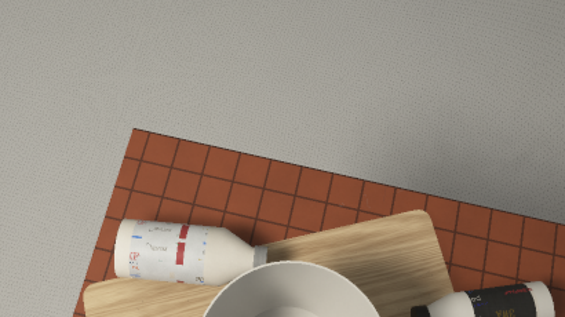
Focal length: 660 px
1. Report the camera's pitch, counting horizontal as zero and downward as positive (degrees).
71 deg
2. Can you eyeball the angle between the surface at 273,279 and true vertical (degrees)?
9 deg
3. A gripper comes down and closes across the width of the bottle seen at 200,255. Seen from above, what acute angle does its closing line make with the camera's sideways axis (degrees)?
89 deg
